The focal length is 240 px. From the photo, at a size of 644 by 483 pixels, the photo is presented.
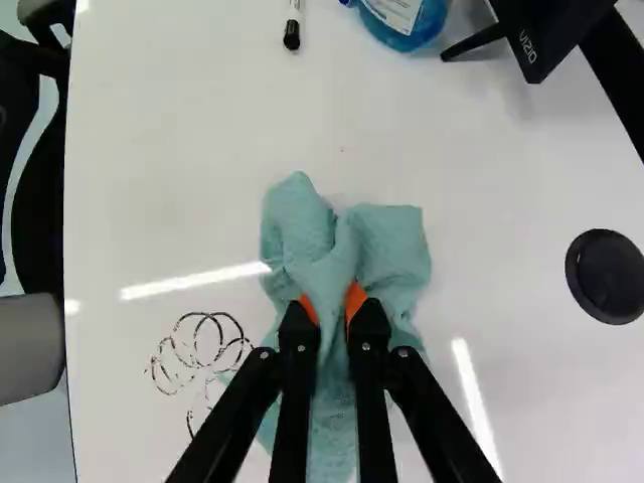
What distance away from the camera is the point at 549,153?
0.24 metres

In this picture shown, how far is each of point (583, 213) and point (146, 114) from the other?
0.46 m

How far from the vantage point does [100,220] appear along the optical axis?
9.07 inches

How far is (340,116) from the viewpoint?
25.2 cm

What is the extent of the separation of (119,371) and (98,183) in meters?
0.18

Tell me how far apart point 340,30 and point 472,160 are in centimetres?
21.2

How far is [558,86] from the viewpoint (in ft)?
0.85

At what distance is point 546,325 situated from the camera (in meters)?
0.21

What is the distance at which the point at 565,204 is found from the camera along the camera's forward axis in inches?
9.17

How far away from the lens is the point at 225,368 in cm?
20.5

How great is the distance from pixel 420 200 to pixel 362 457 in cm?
20.8

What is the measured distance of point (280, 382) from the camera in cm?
11.9

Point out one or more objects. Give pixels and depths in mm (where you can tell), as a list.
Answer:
- black round cable cover [606,277]
- marker [293,24]: 258 mm
- monitor stand [548,34]: 184 mm
- towel [391,247]

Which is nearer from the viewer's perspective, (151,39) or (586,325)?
(586,325)

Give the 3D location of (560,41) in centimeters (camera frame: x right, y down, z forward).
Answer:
(18.2, -16.6, 18.0)

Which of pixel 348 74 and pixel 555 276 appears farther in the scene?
pixel 348 74

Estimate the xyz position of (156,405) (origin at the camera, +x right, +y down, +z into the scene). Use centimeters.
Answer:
(-14.7, 12.9, 19.9)

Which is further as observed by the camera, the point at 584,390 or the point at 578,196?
the point at 578,196
